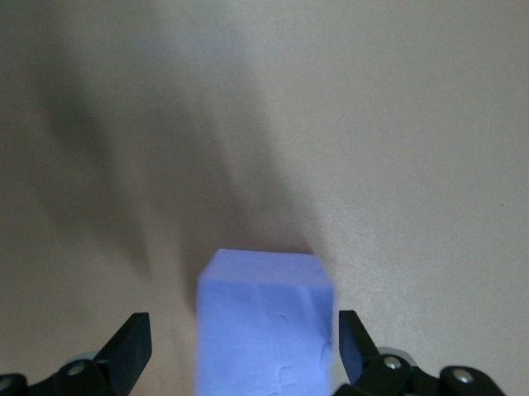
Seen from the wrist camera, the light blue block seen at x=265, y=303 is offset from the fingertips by 0.01m right.
